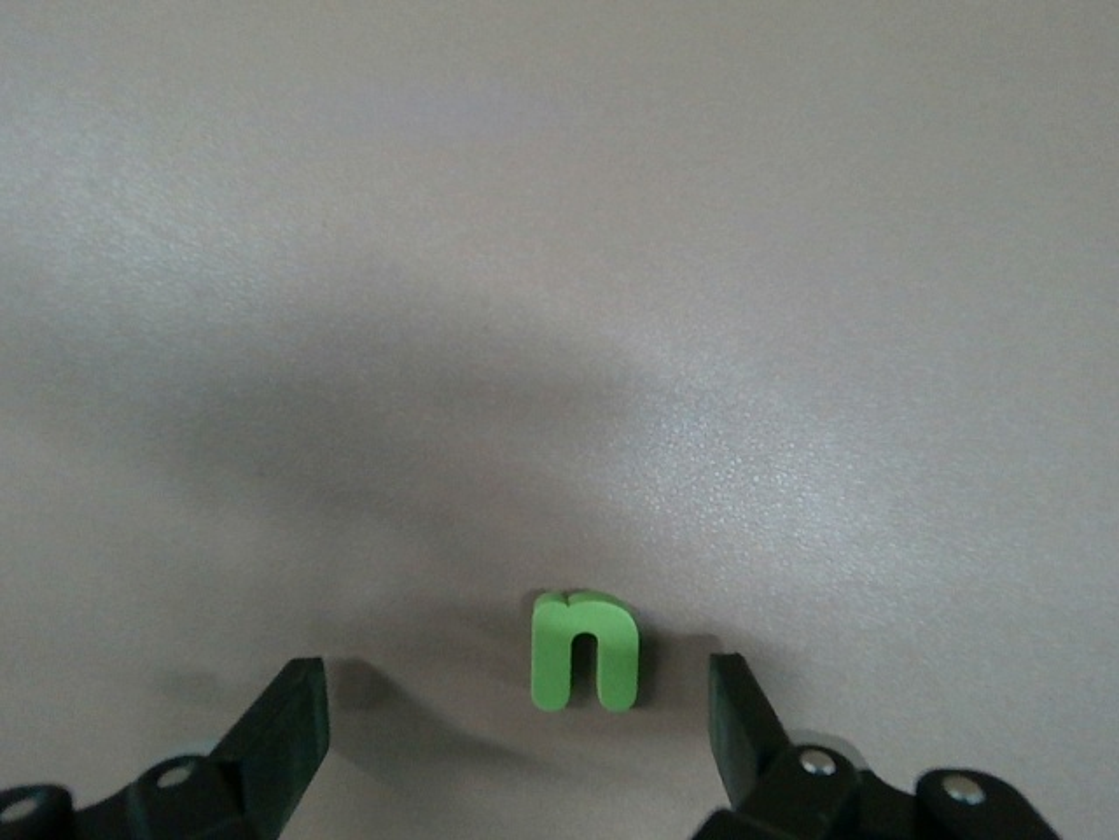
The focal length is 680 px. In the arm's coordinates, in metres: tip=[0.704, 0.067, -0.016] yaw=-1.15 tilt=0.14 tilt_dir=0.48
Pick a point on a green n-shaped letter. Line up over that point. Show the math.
Green n-shaped letter: pixel (591, 613)
Where the gripper would land: (518, 669)
Gap right in the image ≈ 0.017 m
Gap up in the image ≈ 0.019 m
Image right, in the arm's axes = (cos(yaw), sin(yaw)) = (cos(-1.15), sin(-1.15)) = (0.408, -0.913)
Image up, in the arm's axes = (-sin(yaw), cos(yaw)) = (0.913, 0.408)
Move = gap right × image right + gap up × image up = 0.017 × (0.408, -0.913) + 0.019 × (0.913, 0.408) = (0.024, -0.008) m
Goal = tip + move = (0.704, 0.067) + (0.024, -0.008) = (0.728, 0.059) m
Length of the move = √(0.024² + (-0.008)²) = 0.025 m
Lined up before the move (within 0.02 m)? 0.025 ≥ 0.02, so no
